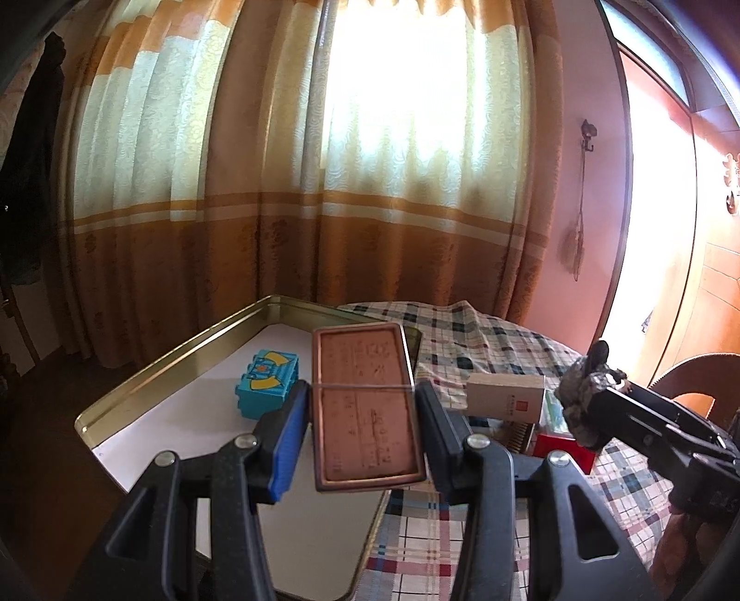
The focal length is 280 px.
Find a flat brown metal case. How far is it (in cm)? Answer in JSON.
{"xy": [365, 406], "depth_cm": 10.7}
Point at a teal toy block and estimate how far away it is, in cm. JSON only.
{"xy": [265, 386], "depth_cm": 20.9}
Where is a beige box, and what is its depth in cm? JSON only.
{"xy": [503, 393], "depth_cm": 22.9}
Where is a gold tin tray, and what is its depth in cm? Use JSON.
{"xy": [153, 369], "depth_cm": 17.9}
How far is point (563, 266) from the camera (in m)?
0.790
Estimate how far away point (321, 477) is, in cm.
9.0
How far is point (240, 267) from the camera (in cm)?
70.8
